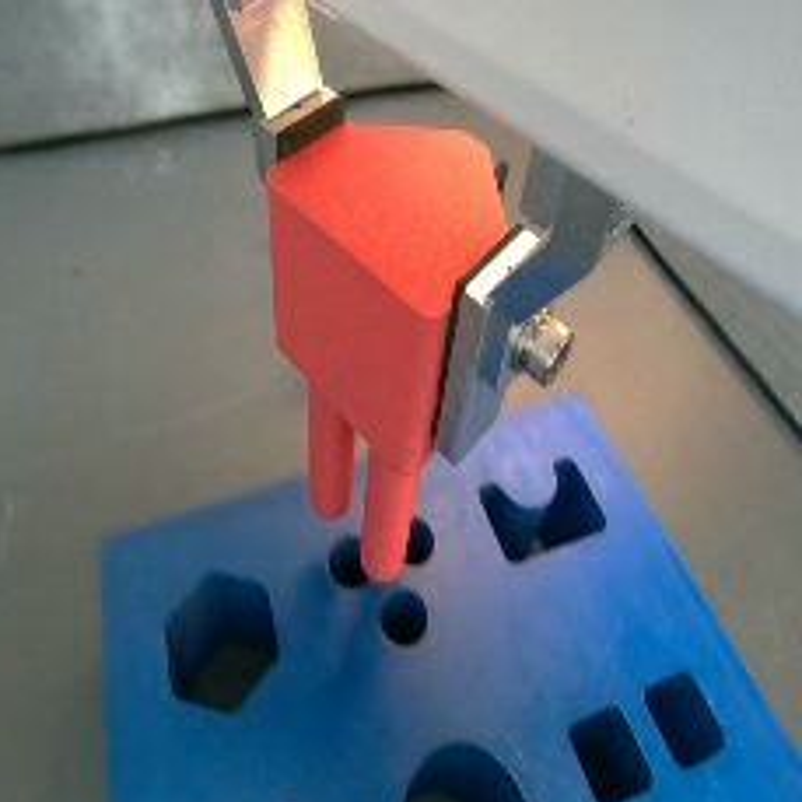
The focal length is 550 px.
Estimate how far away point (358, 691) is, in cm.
19.5
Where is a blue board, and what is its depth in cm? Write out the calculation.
Pixel: (541, 660)
Opposite edges: (106, 647), (730, 647)
Apparent size = 730 − 106 = 624 px
Physical size ≈ 23.6 cm
Distance from the camera = focal length × physical size / apparent size = 550 × 23.6 / 624 = 20.8 cm
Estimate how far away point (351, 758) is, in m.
0.18
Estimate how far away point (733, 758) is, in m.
0.19
